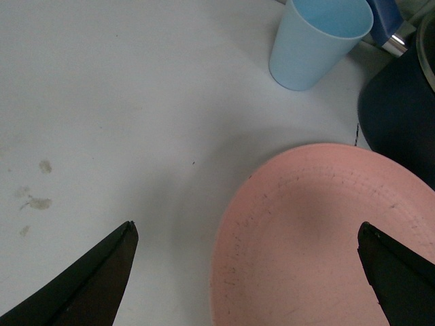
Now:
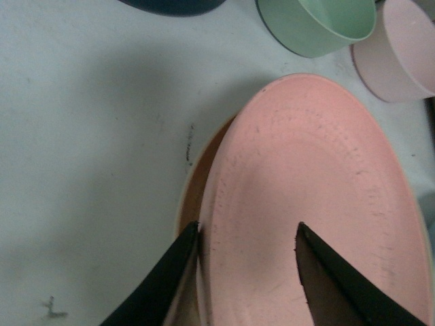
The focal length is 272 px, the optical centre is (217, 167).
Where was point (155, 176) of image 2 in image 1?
out of view
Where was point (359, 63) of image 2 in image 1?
out of view
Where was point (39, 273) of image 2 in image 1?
out of view
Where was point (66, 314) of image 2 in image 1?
out of view
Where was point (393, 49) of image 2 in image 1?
out of view
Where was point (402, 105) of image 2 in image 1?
out of view
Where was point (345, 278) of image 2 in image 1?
on the gripper
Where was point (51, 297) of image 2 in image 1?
out of view
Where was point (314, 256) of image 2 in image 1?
on the gripper
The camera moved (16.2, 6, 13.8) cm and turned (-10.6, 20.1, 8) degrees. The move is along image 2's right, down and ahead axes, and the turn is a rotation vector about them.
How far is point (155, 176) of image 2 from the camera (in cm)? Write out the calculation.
Same point in image 1: out of view, so can't triangulate
Depth: about 16.5 cm
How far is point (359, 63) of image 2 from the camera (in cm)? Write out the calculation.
Same point in image 1: out of view, so can't triangulate
Depth: about 29.4 cm
